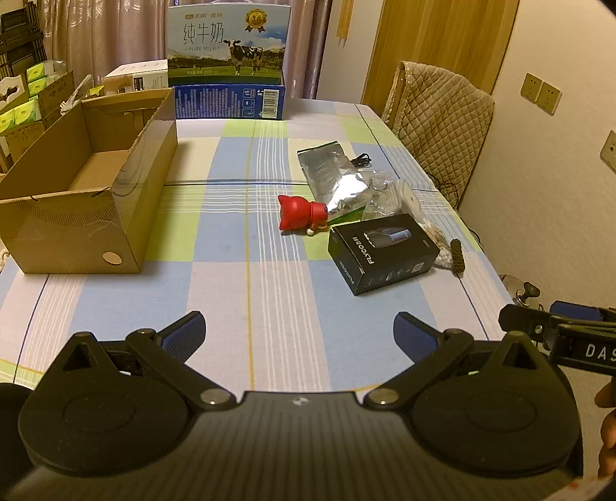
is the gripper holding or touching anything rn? No, the gripper is open with nothing between its fingers.
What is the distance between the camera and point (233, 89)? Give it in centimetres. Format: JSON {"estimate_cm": 59.5}
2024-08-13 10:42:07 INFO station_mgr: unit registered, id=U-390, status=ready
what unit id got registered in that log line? The registered unit id is U-390.
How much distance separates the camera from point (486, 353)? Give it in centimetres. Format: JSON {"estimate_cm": 7.5}
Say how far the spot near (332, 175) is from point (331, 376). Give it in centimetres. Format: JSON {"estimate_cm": 30.8}
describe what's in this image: A black gripper is open over a table with a striped, checked cloth, which holds an open cardboard box, a small red item, a black FLYCO box, some plastic packaging and a milk carton box at the back, with a quilted chair cover and a wall on the right.
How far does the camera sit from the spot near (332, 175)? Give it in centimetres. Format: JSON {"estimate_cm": 45.6}
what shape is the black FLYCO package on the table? It's a rectangular box.
